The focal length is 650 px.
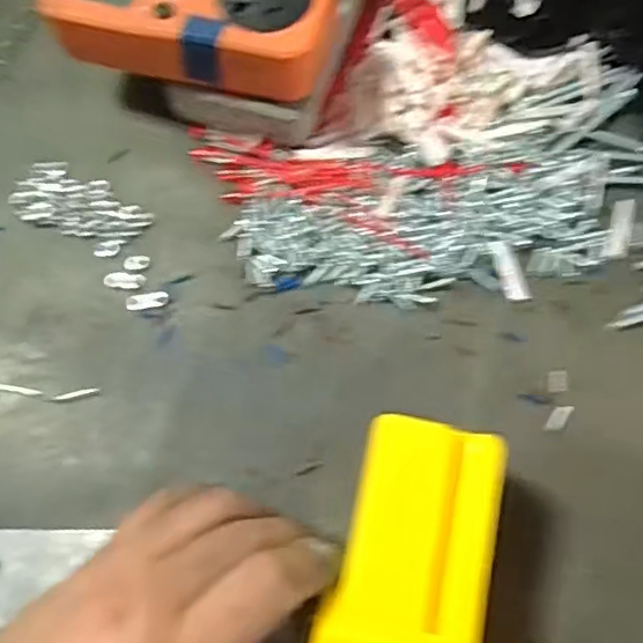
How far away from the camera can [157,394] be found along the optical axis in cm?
28.9

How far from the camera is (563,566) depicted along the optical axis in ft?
0.846

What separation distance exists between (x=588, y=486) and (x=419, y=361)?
3.27 inches

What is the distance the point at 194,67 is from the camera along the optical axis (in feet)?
0.972

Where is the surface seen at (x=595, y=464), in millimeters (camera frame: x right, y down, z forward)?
(111, 58, 271)

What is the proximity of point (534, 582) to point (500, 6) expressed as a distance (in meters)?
0.304

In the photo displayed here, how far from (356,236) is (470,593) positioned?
16.2 centimetres

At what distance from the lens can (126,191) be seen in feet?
1.076

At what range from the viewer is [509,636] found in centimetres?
25.1

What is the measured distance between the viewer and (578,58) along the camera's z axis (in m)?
0.346

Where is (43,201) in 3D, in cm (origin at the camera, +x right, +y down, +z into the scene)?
(-14.1, -6.1, 32.6)

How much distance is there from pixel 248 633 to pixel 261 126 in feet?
0.741

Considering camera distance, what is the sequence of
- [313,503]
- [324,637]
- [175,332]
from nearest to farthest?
1. [324,637]
2. [313,503]
3. [175,332]

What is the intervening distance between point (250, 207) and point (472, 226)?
10.8 centimetres

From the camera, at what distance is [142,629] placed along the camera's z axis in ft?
0.625

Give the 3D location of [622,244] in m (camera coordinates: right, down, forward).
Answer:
(0.143, -0.037, 0.311)

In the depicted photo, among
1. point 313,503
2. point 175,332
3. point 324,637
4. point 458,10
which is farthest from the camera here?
point 458,10

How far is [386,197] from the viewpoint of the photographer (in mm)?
317

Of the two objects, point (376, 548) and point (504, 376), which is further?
point (504, 376)

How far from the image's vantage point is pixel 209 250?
31.3cm

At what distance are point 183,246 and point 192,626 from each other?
0.581ft

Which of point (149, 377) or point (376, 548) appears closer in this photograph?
point (376, 548)
